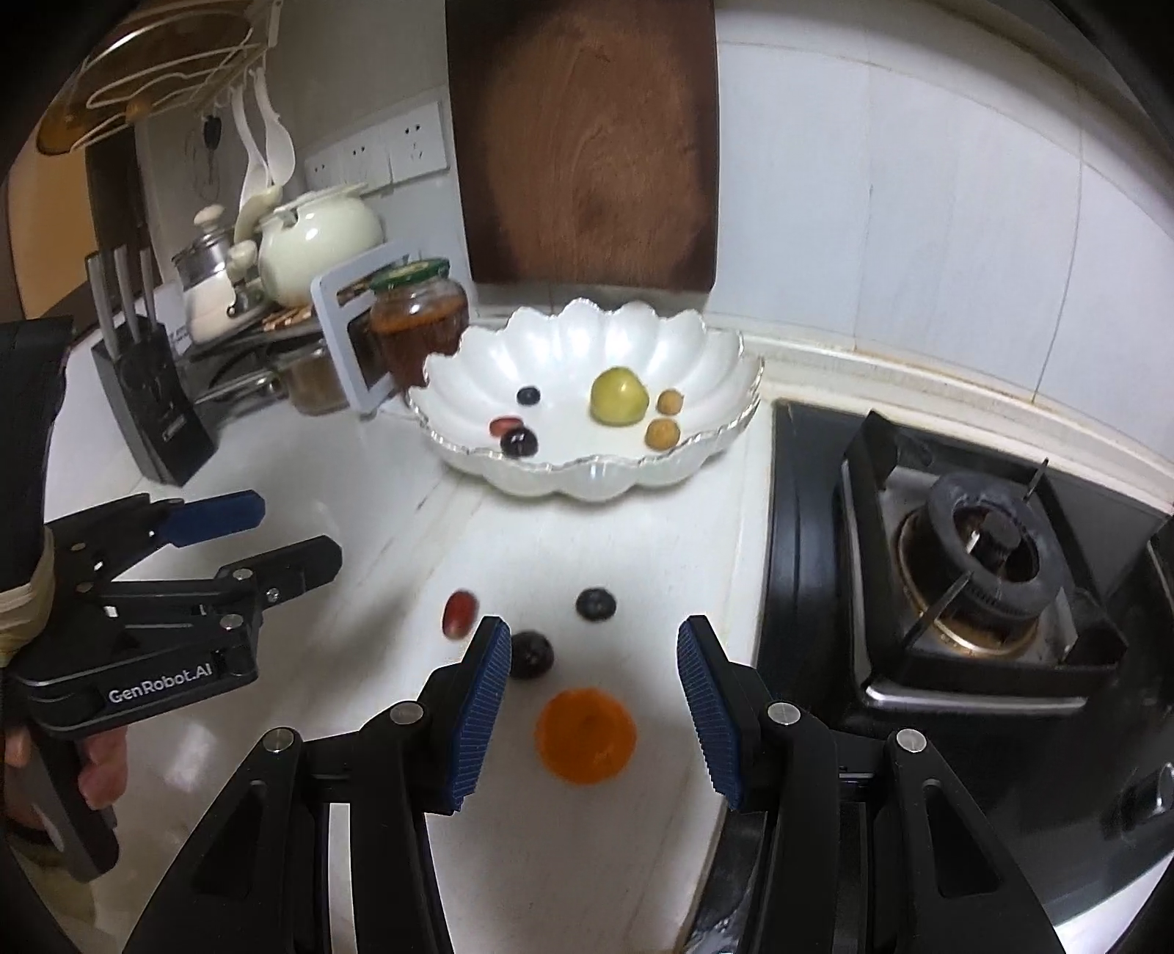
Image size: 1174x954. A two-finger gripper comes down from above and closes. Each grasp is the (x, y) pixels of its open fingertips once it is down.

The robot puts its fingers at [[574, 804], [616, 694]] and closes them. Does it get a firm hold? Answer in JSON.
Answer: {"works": true}

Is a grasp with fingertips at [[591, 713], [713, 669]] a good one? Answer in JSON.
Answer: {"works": false, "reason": "finger_hits_object"}

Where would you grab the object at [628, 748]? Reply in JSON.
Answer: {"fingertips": [[520, 762], [653, 723]]}

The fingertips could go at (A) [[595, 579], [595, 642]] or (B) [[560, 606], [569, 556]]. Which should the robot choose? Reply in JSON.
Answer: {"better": "A", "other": "misses"}

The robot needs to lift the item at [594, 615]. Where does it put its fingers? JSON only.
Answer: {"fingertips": [[593, 638], [599, 583]]}

